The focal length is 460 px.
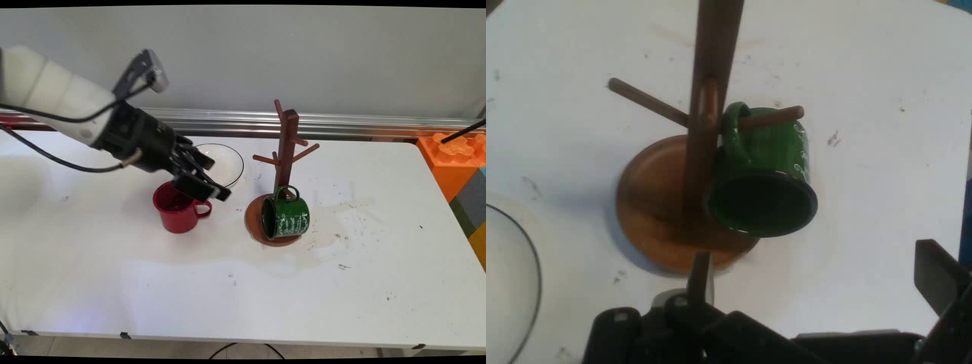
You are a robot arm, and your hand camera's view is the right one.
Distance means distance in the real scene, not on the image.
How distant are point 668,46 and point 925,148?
1.075ft

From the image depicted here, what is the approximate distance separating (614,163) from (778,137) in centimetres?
19.7

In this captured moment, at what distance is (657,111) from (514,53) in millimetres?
296

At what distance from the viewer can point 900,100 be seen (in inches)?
22.29

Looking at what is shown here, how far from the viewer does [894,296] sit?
1.441ft

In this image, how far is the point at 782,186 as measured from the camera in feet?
1.160

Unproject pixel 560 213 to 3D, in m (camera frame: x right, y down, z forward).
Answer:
(-0.160, 0.030, 0.438)

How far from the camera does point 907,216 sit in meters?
0.486

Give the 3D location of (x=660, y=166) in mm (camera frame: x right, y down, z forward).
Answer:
(-69, -15, 460)

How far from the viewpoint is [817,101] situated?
0.549 meters

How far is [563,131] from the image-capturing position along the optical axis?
1.587ft

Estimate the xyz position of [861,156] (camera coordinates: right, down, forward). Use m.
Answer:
(0.148, -0.028, 0.517)

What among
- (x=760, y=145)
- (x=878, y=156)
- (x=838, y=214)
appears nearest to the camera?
(x=760, y=145)

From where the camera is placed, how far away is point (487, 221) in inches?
15.78

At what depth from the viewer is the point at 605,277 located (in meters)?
0.412

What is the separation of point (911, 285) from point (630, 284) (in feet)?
0.872

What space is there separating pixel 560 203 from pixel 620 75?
0.561 ft

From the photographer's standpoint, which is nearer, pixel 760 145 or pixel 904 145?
pixel 760 145

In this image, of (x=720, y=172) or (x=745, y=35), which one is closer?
(x=720, y=172)

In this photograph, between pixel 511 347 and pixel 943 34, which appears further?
pixel 943 34

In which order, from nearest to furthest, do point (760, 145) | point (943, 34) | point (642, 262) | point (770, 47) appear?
point (760, 145) < point (642, 262) < point (770, 47) < point (943, 34)

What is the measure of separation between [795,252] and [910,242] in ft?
0.399

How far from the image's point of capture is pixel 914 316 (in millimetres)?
432
